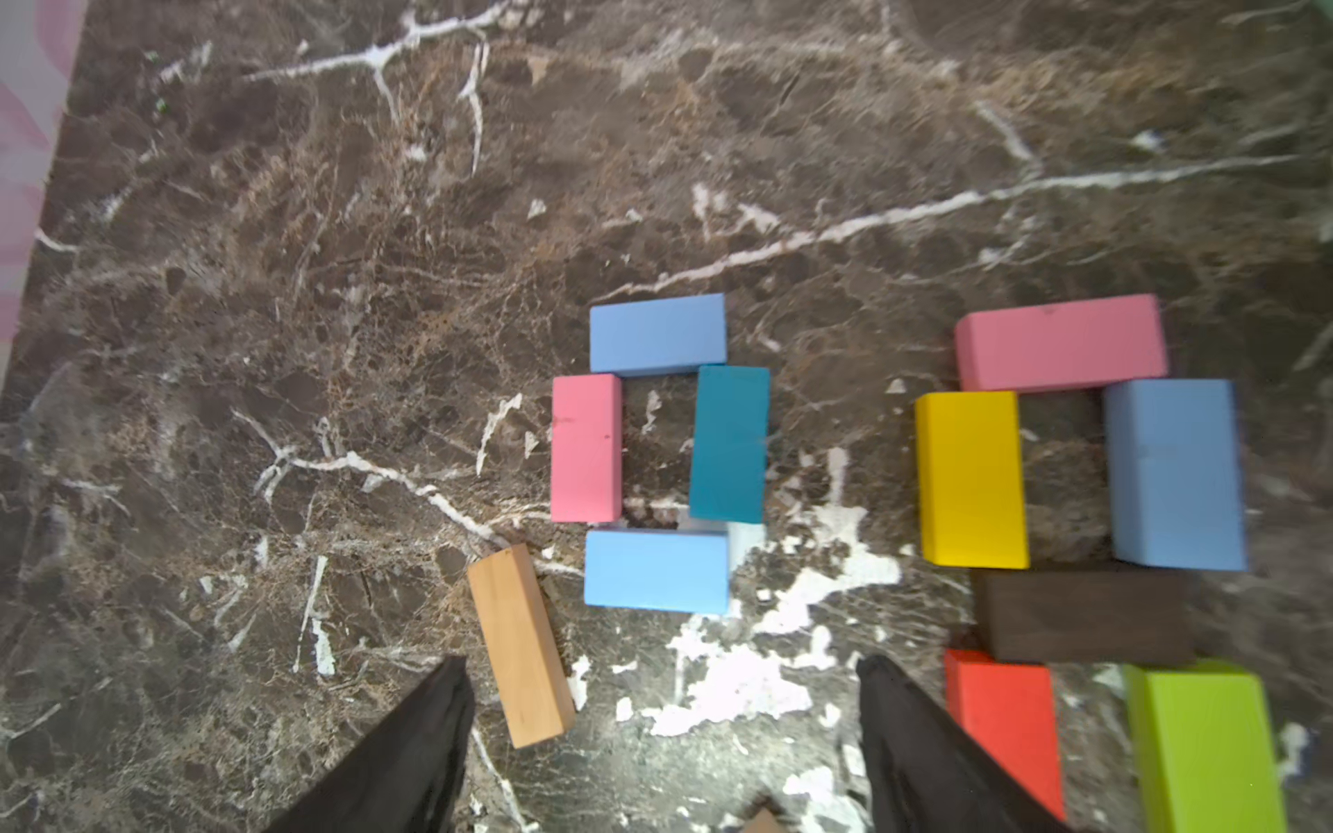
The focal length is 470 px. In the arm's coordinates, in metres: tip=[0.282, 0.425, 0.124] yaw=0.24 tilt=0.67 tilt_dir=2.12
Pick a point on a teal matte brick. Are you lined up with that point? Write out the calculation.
Teal matte brick: pixel (729, 464)
Going straight down, the gripper lands at: (719, 597)
Gap right in the picture ≈ 0.005 m
Gap up in the picture ≈ 0.049 m
Picture right, in the arm's axes = (cos(yaw), sin(yaw)) = (cos(0.24), sin(0.24)) = (0.971, 0.238)
Picture up, in the arm's axes = (-sin(yaw), cos(yaw)) = (-0.238, 0.971)
Move = gap right × picture right + gap up × picture up = 0.005 × (0.971, 0.238) + 0.049 × (-0.238, 0.971) = (-0.007, 0.049) m
New position = tip + move = (0.282, 0.425) + (-0.007, 0.049) = (0.275, 0.474) m
Distance to move = √((-0.007)² + 0.049²) = 0.049 m
Lined up (within 0.02 m)? 0.049 ≥ 0.02, so no
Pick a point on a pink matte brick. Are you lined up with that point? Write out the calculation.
Pink matte brick: pixel (1076, 345)
Going straight down, the gripper lands at: (719, 597)
Gap right in the picture ≈ 0.132 m
Gap up in the picture ≈ 0.089 m
Picture right, in the arm's axes = (cos(yaw), sin(yaw)) = (cos(0.24), sin(0.24)) = (0.971, 0.238)
Picture up, in the arm's axes = (-sin(yaw), cos(yaw)) = (-0.238, 0.971)
Move = gap right × picture right + gap up × picture up = 0.132 × (0.971, 0.238) + 0.089 × (-0.238, 0.971) = (0.107, 0.118) m
New position = tip + move = (0.282, 0.425) + (0.107, 0.118) = (0.389, 0.543) m
Distance to move = √(0.107² + 0.118²) = 0.159 m
Lined up (within 0.02 m)? 0.159 ≥ 0.02, so no
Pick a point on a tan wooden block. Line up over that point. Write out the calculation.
Tan wooden block: pixel (507, 594)
Going straight down, the gripper lands at: (719, 597)
Gap right in the picture ≈ -0.092 m
Gap up in the picture ≈ -0.003 m
Picture right, in the arm's axes = (cos(yaw), sin(yaw)) = (cos(0.24), sin(0.24)) = (0.971, 0.238)
Picture up, in the arm's axes = (-sin(yaw), cos(yaw)) = (-0.238, 0.971)
Move = gap right × picture right + gap up × picture up = -0.092 × (0.971, 0.238) + (-0.003) × (-0.238, 0.971) = (-0.089, -0.025) m
New position = tip + move = (0.282, 0.425) + (-0.089, -0.025) = (0.193, 0.400) m
Distance to move = √((-0.089)² + (-0.025)²) = 0.092 m
Lined up to begin with (within 0.02 m)? 0.092 ≥ 0.02, so no
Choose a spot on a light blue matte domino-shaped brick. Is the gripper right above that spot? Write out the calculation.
Light blue matte domino-shaped brick: pixel (1177, 510)
Going straight down, the gripper lands at: (719, 597)
Gap right in the picture ≈ 0.157 m
Gap up in the picture ≈ 0.034 m
Picture right, in the arm's axes = (cos(yaw), sin(yaw)) = (cos(0.24), sin(0.24)) = (0.971, 0.238)
Picture up, in the arm's axes = (-sin(yaw), cos(yaw)) = (-0.238, 0.971)
Move = gap right × picture right + gap up × picture up = 0.157 × (0.971, 0.238) + 0.034 × (-0.238, 0.971) = (0.144, 0.070) m
New position = tip + move = (0.282, 0.425) + (0.144, 0.070) = (0.426, 0.495) m
Distance to move = √(0.144² + 0.070²) = 0.160 m
Lined up (within 0.02 m)? 0.160 ≥ 0.02, so no
